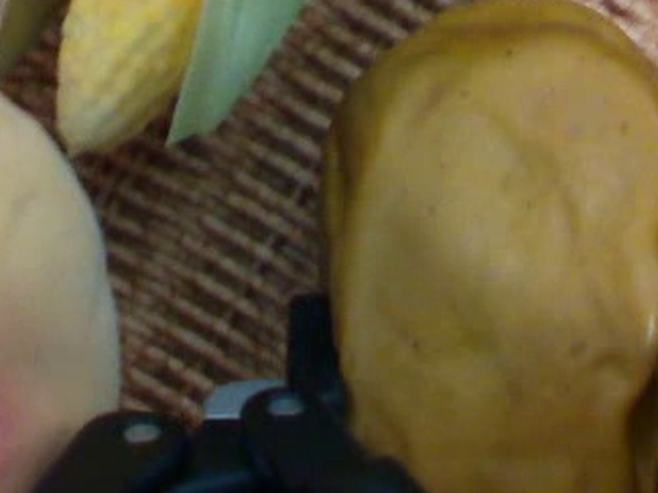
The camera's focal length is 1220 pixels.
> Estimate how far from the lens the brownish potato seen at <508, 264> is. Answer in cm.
17.0 cm
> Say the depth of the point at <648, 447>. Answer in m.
0.172 m
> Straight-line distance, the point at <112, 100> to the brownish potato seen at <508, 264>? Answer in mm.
62 mm
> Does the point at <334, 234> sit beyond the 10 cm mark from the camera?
yes
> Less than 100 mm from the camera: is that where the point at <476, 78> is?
no
